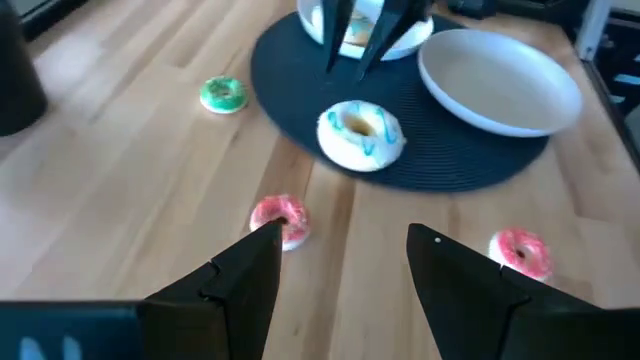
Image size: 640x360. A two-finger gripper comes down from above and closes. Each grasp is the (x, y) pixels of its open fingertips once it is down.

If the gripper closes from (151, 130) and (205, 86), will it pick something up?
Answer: No

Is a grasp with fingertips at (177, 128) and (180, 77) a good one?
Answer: No

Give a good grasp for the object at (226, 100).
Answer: [[191, 101], [256, 96]]

